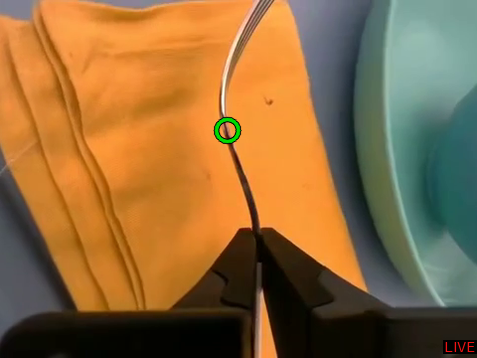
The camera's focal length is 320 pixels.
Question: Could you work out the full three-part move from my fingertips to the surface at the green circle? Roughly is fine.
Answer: The move is 9 millimetres to the left, 31 millimetres up and 31 millimetres forward.

